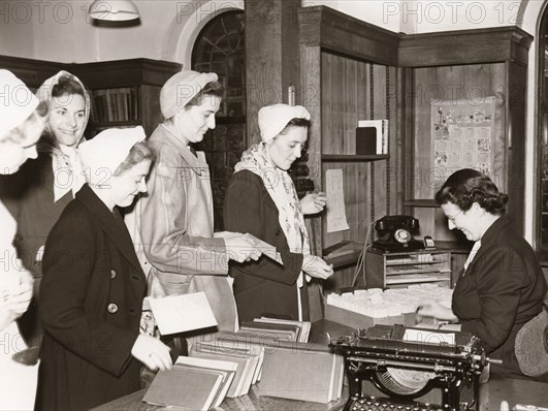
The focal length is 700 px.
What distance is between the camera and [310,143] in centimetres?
393

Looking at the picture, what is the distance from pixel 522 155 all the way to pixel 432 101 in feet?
2.53

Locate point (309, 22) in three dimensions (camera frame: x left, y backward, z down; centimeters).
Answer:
(-19, -385, -100)

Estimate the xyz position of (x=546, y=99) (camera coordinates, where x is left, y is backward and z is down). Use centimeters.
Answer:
(-205, -528, -79)

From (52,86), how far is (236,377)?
4.79 ft

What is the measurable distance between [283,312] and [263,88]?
1162 millimetres

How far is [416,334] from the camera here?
219 cm

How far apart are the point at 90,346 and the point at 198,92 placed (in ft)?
3.87

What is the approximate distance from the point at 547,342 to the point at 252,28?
2.09 meters

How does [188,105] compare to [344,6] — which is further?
[344,6]

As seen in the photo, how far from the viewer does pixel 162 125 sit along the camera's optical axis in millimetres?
2932

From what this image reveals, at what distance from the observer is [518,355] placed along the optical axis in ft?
9.22

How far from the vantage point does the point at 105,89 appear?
684 centimetres

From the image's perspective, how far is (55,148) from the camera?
9.51 feet

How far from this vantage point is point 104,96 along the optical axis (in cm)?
684

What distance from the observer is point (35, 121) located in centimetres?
258

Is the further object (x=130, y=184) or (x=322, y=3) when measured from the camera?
(x=322, y=3)

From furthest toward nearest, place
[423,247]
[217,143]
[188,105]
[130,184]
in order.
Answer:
[217,143]
[423,247]
[188,105]
[130,184]

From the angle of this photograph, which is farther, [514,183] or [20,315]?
[514,183]

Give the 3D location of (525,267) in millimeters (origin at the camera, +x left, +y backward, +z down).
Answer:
(-1011, -2821, 251)

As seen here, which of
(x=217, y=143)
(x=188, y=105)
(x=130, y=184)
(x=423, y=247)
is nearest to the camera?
(x=130, y=184)

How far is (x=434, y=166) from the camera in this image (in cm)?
529

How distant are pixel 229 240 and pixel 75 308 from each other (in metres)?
0.94
